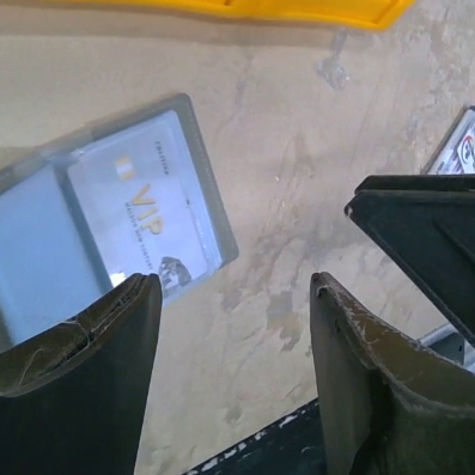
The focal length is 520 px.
| the silver-white VIP credit card near [134, 180] estimated length (cm) | 9 |
